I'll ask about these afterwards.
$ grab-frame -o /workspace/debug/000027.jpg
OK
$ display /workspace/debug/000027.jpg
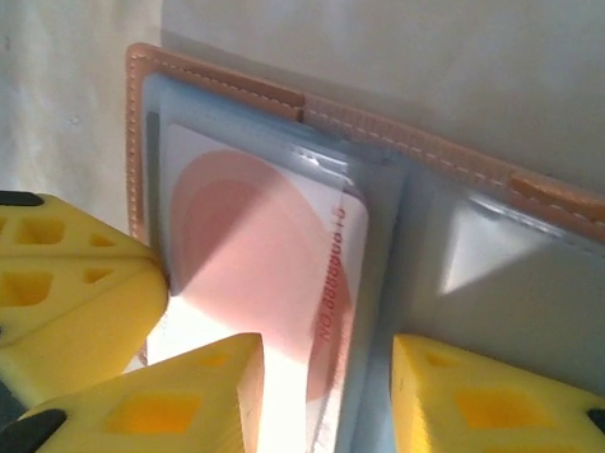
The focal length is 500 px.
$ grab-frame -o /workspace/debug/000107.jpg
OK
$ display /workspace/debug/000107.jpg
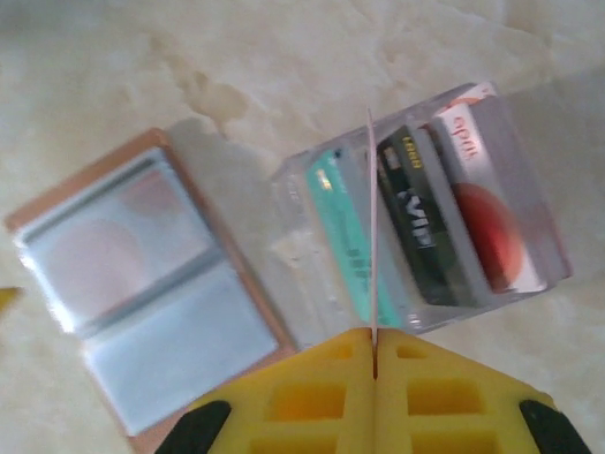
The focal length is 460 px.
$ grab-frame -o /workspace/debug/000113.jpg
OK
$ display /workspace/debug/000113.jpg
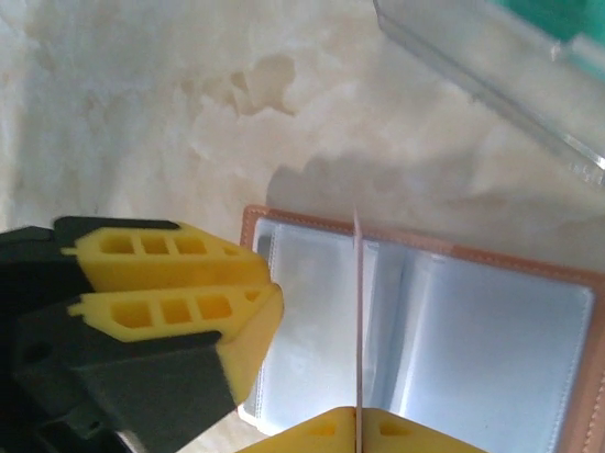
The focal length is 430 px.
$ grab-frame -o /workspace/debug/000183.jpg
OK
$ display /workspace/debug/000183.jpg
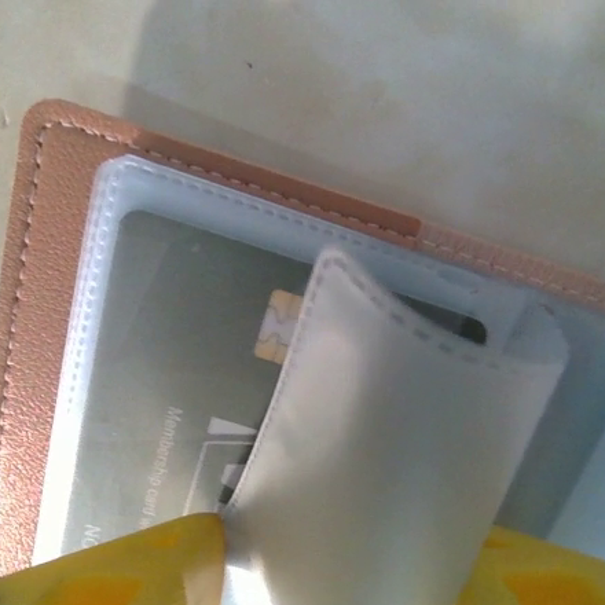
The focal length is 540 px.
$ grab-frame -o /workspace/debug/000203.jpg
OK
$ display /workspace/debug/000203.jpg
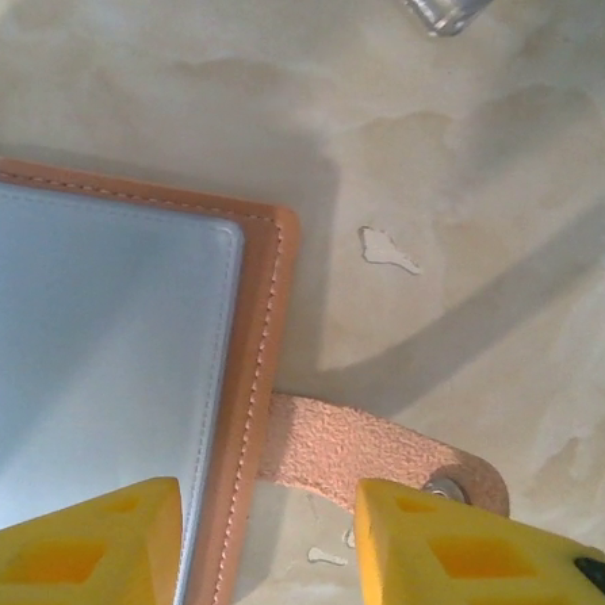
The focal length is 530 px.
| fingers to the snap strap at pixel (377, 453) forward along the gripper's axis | 3 centimeters |
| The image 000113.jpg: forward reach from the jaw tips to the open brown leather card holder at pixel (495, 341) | 6 centimeters |
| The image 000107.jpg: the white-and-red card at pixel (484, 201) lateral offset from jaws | right by 5 centimeters |
